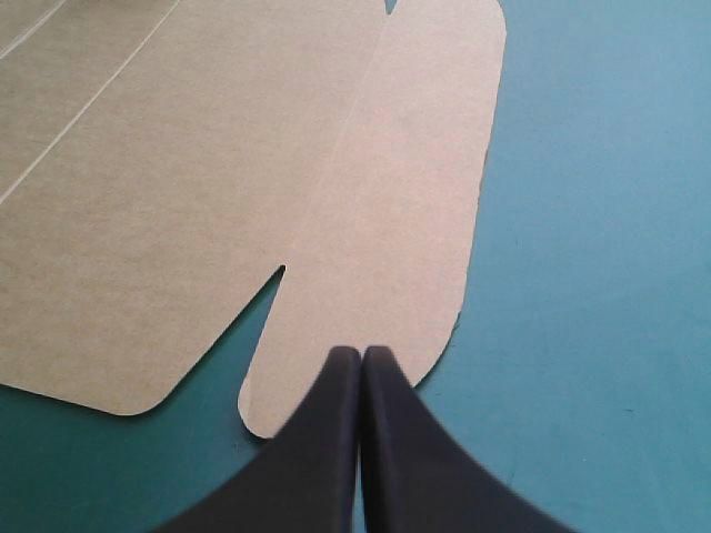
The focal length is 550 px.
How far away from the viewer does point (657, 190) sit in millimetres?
351

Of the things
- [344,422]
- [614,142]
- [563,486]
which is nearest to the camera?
[344,422]

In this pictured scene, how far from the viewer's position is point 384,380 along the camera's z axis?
0.101 m

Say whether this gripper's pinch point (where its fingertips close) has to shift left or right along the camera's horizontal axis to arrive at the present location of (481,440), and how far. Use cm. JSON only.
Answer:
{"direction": "right", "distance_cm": 5.7}

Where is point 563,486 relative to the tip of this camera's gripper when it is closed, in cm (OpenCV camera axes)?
(9.0, 7.5, 11.8)

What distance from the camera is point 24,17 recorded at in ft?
1.457

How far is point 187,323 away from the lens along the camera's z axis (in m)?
0.282

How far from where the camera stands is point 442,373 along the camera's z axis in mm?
271

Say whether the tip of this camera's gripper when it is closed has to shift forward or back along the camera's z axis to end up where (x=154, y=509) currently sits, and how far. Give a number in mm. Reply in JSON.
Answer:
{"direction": "forward", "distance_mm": 109}

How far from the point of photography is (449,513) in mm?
63

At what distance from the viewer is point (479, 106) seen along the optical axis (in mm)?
395

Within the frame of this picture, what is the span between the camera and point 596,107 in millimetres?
400

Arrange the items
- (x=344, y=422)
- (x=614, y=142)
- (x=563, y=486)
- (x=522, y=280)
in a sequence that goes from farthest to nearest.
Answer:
(x=614, y=142)
(x=522, y=280)
(x=563, y=486)
(x=344, y=422)

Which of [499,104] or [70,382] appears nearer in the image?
[70,382]

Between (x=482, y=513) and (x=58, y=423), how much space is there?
0.245m

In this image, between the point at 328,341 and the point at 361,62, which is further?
the point at 361,62

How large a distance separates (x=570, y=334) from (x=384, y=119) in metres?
0.188

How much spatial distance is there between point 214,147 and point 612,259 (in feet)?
0.834

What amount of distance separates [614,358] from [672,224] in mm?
107

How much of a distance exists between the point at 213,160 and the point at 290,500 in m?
0.311

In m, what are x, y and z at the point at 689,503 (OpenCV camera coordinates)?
(0.144, 0.113, 0.237)

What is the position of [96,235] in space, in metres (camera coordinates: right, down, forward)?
(-0.147, -0.003, 0.315)

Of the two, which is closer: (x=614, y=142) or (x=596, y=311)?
(x=596, y=311)

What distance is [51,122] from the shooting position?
37.0cm

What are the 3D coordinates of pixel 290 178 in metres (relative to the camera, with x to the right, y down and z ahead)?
(-0.040, -0.040, 0.346)

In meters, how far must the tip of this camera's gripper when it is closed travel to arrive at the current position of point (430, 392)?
0.152

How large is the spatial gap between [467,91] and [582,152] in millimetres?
93
